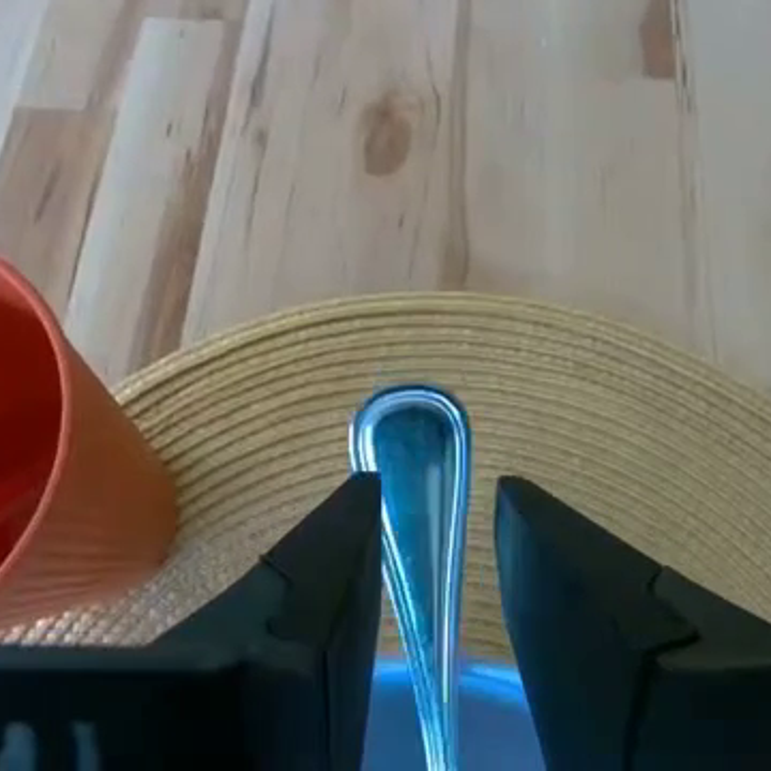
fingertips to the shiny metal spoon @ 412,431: 1.9 cm
